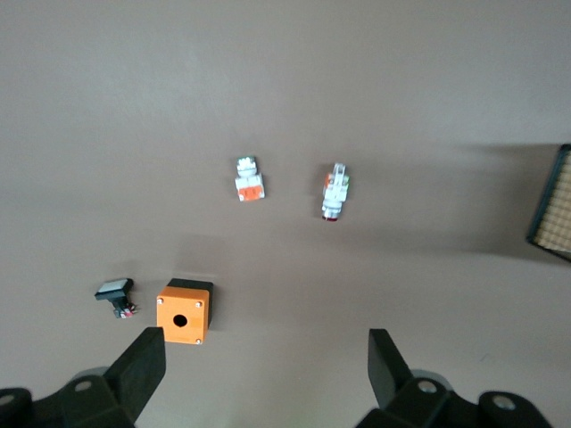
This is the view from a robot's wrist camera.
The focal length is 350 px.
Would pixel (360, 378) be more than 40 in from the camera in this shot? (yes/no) No.
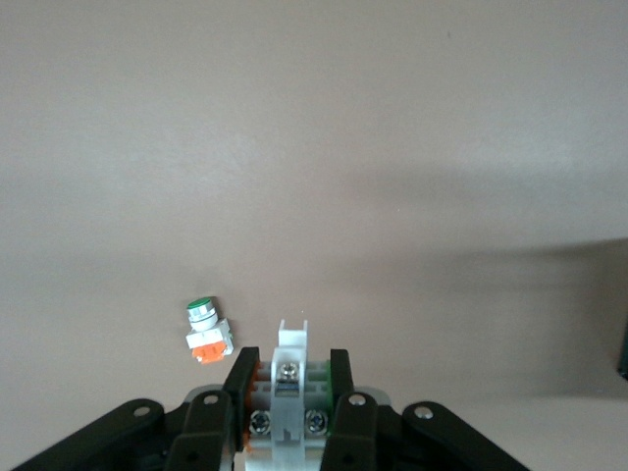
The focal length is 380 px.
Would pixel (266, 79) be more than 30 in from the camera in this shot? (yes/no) No.
